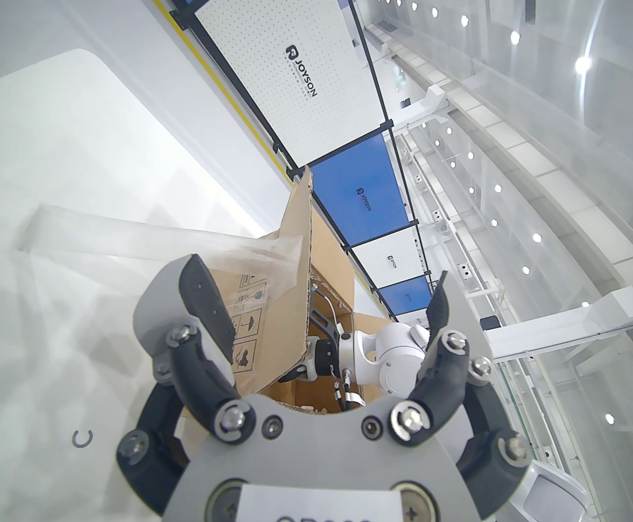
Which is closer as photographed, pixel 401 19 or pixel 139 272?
pixel 139 272

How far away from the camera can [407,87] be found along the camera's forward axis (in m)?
6.15

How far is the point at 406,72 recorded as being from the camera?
6226 millimetres

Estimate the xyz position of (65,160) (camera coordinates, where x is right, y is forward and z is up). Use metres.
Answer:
(-0.318, 0.268, 0.124)

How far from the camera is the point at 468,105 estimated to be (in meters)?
5.48

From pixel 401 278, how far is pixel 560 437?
195.06 inches

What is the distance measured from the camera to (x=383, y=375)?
31.9cm

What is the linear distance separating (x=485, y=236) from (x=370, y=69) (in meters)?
6.11

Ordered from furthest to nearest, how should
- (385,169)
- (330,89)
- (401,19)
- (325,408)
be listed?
(401,19) → (385,169) → (330,89) → (325,408)

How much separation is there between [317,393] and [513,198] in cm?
662.2

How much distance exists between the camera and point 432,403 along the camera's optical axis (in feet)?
0.21

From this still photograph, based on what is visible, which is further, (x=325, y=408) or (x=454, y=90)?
(x=454, y=90)

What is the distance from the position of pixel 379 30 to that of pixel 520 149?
5.34m

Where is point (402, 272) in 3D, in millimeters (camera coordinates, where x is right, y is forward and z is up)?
(1375, 4062, -181)

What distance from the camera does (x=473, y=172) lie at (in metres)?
6.08

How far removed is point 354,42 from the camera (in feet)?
6.00

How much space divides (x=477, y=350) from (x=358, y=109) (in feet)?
8.21

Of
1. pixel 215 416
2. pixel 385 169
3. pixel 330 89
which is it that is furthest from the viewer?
pixel 385 169

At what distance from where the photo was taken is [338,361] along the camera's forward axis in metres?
0.35

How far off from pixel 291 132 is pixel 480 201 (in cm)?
619.8

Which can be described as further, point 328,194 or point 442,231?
point 442,231

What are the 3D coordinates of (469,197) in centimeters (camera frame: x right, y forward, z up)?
(420.6, 665.0, 183.9)

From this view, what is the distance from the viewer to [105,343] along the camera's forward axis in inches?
9.96
